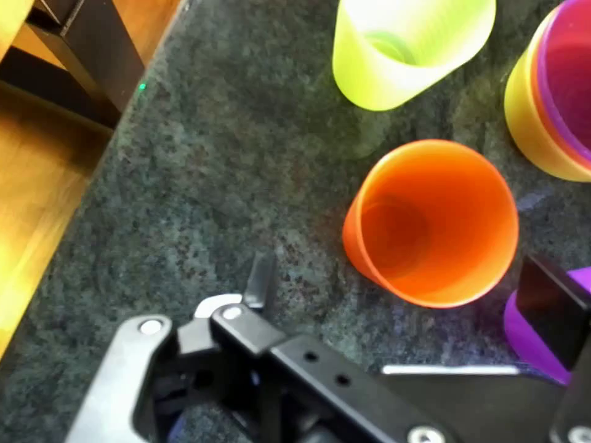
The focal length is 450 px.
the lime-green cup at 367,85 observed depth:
25.1 cm.
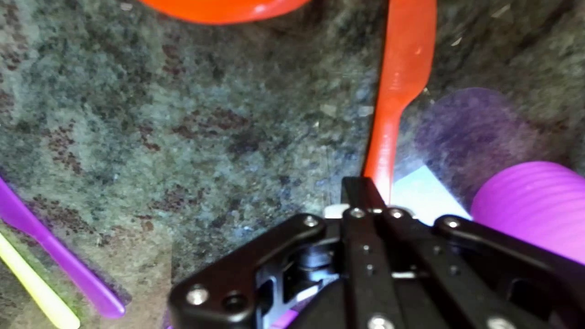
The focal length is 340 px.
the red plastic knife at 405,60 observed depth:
15.7 cm.
